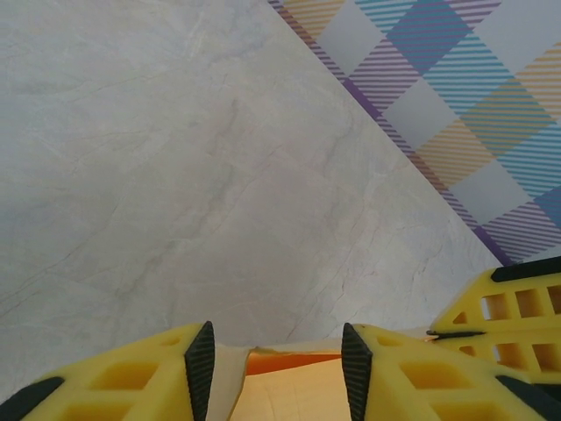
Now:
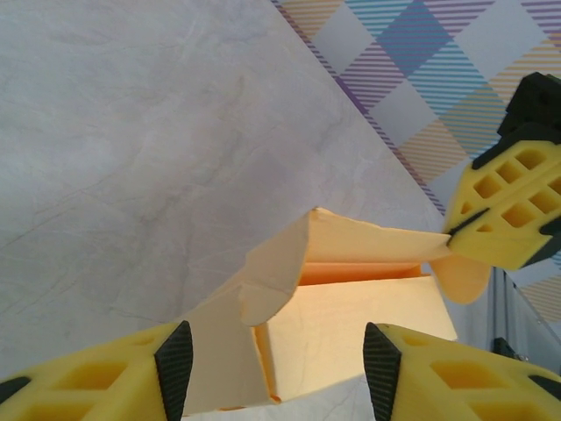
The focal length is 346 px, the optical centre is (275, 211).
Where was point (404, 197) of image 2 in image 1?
[423, 211]
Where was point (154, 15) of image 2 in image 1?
[135, 43]
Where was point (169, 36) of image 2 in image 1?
[152, 65]
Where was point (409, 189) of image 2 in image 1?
[428, 199]
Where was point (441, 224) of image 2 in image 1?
[465, 235]
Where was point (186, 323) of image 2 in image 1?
on the gripper
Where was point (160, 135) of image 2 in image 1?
[140, 186]
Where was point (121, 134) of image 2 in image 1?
[94, 193]
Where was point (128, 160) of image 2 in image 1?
[102, 223]
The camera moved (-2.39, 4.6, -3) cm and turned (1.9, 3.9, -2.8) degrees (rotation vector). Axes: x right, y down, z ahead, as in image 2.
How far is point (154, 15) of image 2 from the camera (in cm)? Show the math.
In image 1: (135, 43)
Lens distortion: small
Corrected for the turn = (135, 43) rotated by (-1.9, -3.9, 2.8) degrees = (118, 45)
Disparity in x = 118 - 154 = -36 px
Pixels from centre = 118 - 275 = -157 px
Depth = (focal length · move right - pixels from centre · move ahead) / disparity = (346 · (-2.39) - (-157) · (-3)) / (-36) = (-826.94 - 471) / (-36) = -1297.94 / (-36) = 36.1 cm
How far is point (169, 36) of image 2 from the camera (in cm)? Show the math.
In image 1: (152, 65)
Lens distortion: small
Corrected for the turn = (152, 65) rotated by (-1.9, -3.9, 2.8) degrees = (134, 68)
Disparity in x = 134 - 169 = -35 px
Pixels from centre = 134 - 275 = -141 px
Depth = (focal length · move right - pixels from centre · move ahead) / disparity = (346 · (-2.39) - (-141) · (-3)) / (-35) = (-826.94 - 423) / (-35) = -1249.94 / (-35) = 35.7 cm
